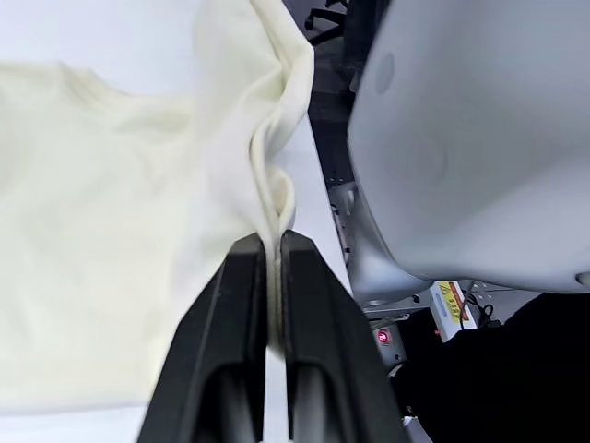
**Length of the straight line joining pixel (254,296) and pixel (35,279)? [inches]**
7.0

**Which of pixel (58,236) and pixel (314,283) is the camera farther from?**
pixel (58,236)

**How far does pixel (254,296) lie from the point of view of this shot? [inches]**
2.5

